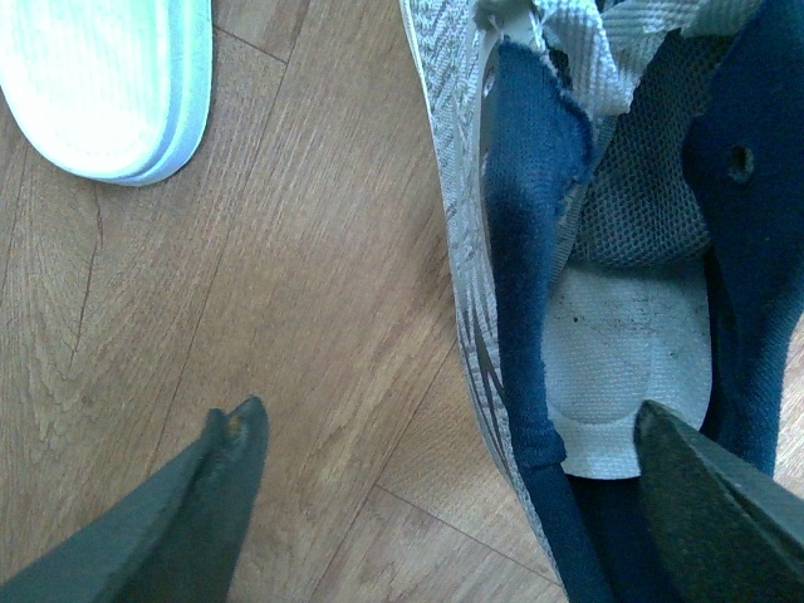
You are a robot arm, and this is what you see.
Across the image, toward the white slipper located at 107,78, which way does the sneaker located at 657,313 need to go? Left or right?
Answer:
left
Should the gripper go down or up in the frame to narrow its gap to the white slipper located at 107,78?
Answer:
up
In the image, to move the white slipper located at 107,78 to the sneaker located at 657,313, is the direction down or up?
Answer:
down
